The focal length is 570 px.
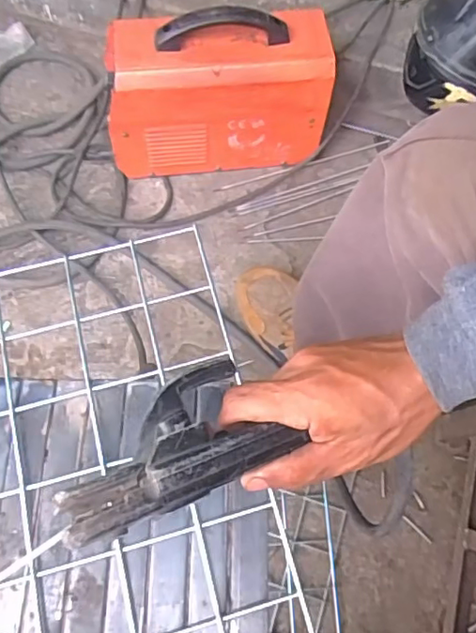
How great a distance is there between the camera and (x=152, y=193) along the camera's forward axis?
946 millimetres

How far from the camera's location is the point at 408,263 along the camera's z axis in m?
0.439

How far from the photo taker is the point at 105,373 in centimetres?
82.4

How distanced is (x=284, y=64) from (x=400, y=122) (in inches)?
11.69

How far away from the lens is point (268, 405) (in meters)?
0.320

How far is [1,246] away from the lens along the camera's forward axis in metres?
0.900

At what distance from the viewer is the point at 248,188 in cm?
94.8

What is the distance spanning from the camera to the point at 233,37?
2.600ft

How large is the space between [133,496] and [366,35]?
0.889 metres

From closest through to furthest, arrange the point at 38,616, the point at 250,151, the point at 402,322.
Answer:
the point at 38,616 → the point at 402,322 → the point at 250,151

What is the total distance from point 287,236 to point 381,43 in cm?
35.5

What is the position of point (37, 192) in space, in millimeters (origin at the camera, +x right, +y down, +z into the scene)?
(-332, -205, 945)

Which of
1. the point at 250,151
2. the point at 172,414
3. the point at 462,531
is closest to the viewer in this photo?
the point at 172,414

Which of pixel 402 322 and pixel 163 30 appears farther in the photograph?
pixel 163 30

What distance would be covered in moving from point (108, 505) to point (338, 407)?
129 mm

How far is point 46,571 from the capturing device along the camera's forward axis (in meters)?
0.368

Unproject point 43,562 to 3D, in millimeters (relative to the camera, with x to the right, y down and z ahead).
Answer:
(-126, 159, 371)

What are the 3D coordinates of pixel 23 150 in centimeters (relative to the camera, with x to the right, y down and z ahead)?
(-36.5, -28.3, 97.6)

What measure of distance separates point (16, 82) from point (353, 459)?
973 millimetres

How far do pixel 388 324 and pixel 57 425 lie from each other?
11.62 inches

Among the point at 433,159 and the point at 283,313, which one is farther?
the point at 283,313

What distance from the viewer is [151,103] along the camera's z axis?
79.7cm

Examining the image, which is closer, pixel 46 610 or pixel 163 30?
pixel 46 610
